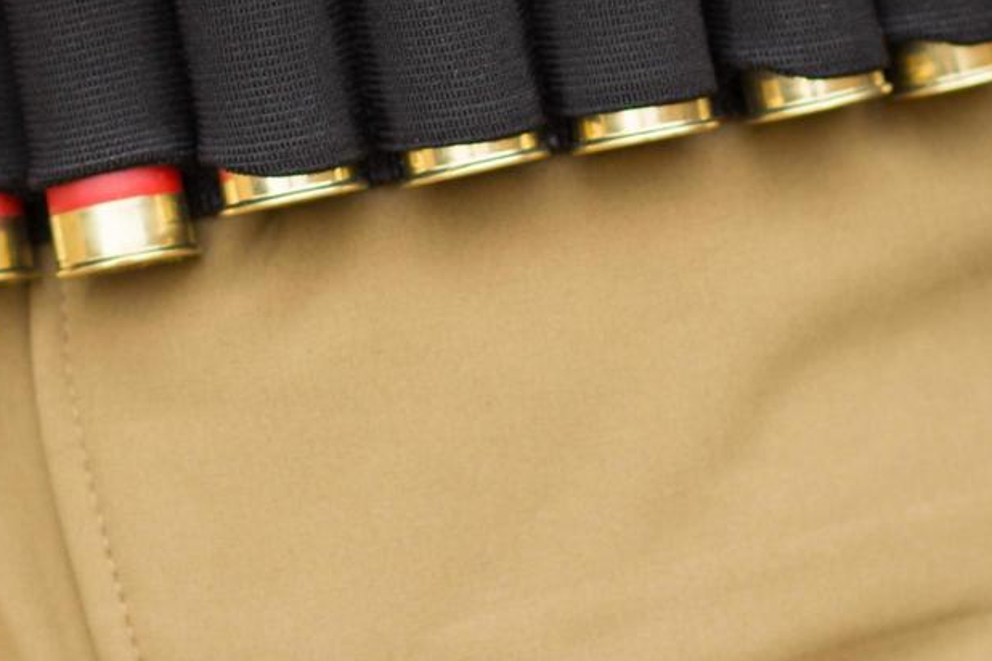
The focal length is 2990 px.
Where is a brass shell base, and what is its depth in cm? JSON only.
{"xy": [122, 235], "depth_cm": 44.4}
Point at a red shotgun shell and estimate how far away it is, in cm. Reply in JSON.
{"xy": [108, 196], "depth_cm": 44.6}
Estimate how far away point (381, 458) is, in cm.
44.3
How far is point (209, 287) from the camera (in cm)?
44.9
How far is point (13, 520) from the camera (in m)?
0.453
